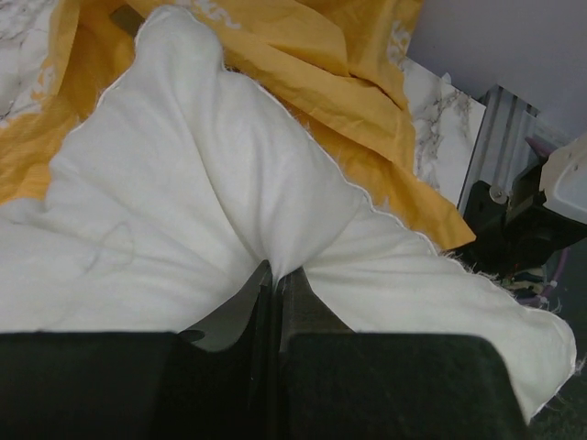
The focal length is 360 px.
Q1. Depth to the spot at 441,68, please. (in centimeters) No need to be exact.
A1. Roughly 61 cm from the viewpoint.

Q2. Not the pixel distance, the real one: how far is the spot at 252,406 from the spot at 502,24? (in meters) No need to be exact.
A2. approx 0.64 m

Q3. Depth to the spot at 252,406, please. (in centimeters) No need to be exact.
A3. Roughly 6 cm.

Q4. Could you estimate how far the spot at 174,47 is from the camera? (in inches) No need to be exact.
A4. 8 in or so.

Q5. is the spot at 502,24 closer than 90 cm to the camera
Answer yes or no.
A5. yes

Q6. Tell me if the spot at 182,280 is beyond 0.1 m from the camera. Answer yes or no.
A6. yes

